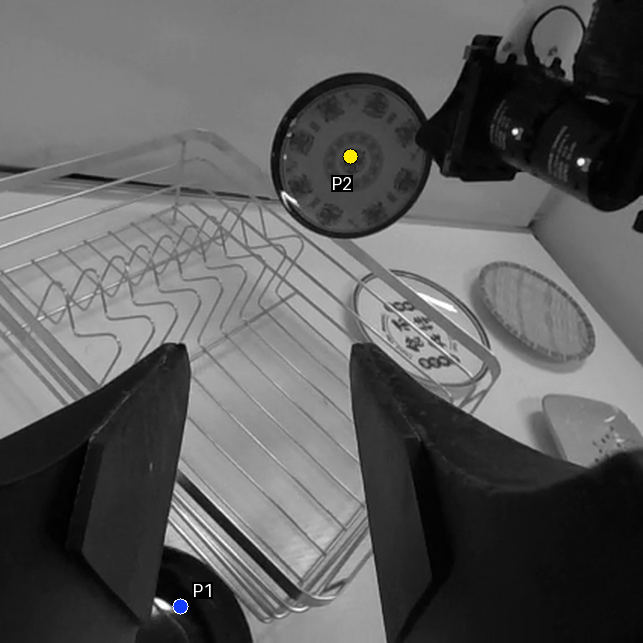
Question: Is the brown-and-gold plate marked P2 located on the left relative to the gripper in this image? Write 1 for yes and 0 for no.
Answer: 0

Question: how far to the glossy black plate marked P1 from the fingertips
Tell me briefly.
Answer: About 31.1cm from the glossy black plate marked P1.

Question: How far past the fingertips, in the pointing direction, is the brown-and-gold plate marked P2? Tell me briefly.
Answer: Looks like 34.8cm.

